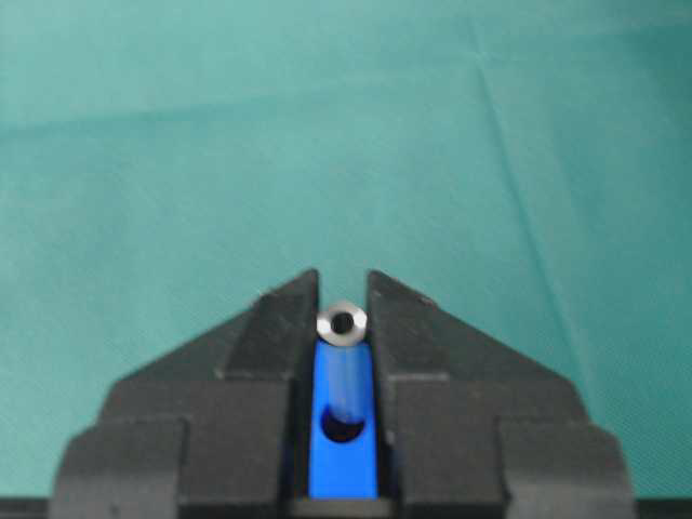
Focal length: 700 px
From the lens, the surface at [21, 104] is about 12 in away.
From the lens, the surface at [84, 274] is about 11 in away.
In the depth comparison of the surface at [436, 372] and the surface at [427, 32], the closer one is the surface at [436, 372].
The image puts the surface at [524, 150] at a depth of 12 in.
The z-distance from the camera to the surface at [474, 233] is 11 in.
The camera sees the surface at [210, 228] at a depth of 11 in.
